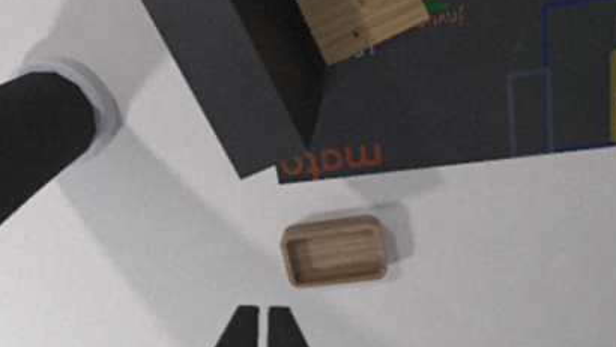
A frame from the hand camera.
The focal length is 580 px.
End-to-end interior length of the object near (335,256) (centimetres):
7
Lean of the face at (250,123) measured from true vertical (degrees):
90
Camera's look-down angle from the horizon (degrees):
67
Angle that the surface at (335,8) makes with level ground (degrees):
0
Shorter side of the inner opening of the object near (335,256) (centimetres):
4
